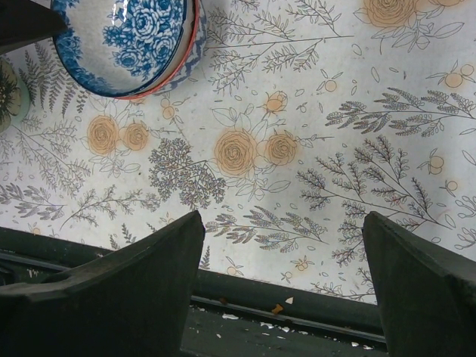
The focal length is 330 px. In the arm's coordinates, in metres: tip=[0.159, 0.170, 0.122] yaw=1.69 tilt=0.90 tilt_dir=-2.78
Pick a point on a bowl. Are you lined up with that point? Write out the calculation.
Bowl: pixel (117, 46)
Where the gripper would land if lowered vertically: (328, 200)
Error right in the picture ≈ -0.173 m
Error up in the picture ≈ 0.131 m
Picture right, in the arm's axes = (cos(yaw), sin(yaw)) = (cos(1.69), sin(1.69)) = (-0.119, 0.993)
Picture up, in the arm's axes = (-sin(yaw), cos(yaw)) = (-0.993, -0.119)
Move = error right × picture right + error up × picture up = -0.173 × (-0.119, 0.993) + 0.131 × (-0.993, -0.119) = (-0.109, -0.187) m
New position = tip + move = (0.159, 0.170) + (-0.109, -0.187) = (0.050, -0.017) m
Length of the move = √((-0.109)² + (-0.187)²) = 0.216 m
Lined up (within 0.02 m)? 0.216 ≥ 0.02, so no
